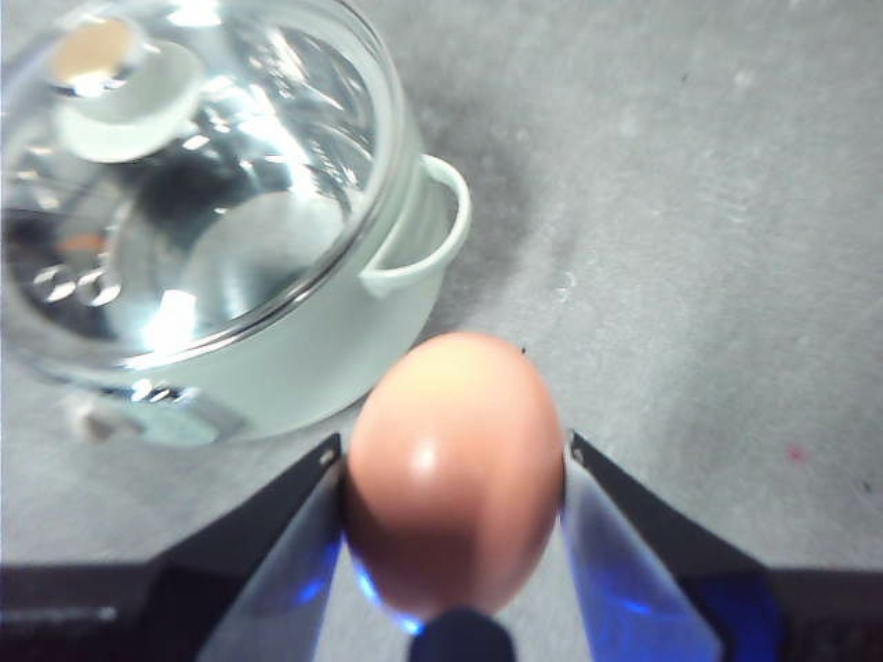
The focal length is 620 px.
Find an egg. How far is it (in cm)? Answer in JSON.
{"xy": [455, 482], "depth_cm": 10.3}
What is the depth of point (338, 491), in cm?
11.6
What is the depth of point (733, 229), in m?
0.403
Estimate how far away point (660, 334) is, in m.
0.381
